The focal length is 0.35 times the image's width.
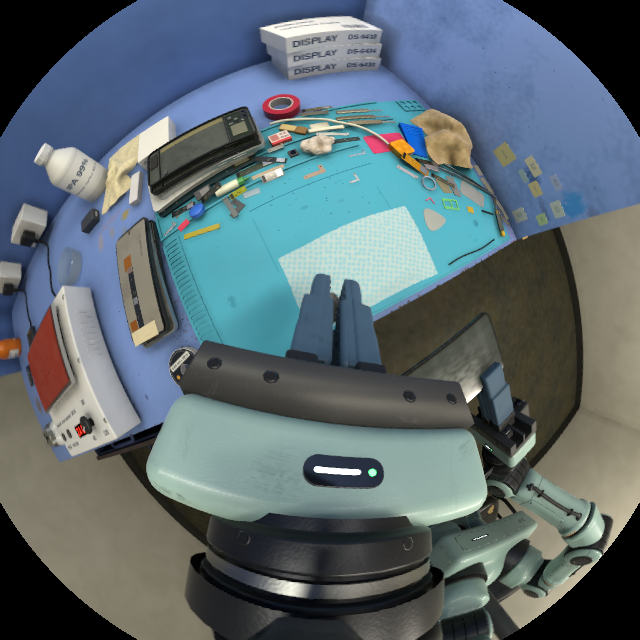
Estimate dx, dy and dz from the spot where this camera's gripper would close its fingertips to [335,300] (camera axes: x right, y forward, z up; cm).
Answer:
(0.1, -0.1, -0.4)

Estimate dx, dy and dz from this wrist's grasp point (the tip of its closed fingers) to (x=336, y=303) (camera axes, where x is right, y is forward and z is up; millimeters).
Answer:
(2, -1, -6)

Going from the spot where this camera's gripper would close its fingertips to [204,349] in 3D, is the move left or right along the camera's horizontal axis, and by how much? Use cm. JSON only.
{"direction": "left", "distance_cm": 4.6}

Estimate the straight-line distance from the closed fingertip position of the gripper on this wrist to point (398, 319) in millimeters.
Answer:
972

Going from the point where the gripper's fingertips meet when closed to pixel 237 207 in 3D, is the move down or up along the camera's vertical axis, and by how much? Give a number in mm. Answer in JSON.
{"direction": "up", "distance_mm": 120}

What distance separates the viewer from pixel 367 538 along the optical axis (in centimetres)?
2.6

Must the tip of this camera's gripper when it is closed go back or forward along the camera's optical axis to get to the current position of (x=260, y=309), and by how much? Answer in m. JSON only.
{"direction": "forward", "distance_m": 0.092}

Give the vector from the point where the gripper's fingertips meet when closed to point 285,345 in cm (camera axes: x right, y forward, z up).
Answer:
(-4.8, 9.5, -4.7)

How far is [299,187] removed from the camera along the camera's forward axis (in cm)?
23.9

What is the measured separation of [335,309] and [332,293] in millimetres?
12

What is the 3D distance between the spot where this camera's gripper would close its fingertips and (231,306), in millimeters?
144

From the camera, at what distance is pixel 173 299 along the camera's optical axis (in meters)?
0.242

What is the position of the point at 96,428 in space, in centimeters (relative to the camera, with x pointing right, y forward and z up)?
(-32.5, 17.5, -15.8)

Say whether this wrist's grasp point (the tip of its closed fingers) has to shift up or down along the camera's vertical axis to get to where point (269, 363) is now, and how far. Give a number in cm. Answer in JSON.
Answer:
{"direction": "down", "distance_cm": 3.1}

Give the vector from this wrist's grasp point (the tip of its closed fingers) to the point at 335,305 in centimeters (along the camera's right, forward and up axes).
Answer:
(0.1, -0.4, -0.8)

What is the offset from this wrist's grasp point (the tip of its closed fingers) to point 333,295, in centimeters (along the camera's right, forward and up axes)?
(0.0, 0.0, -0.1)

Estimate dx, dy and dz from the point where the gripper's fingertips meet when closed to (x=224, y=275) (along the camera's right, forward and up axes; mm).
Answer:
(-121, 88, 35)

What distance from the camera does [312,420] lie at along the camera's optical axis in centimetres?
5.5
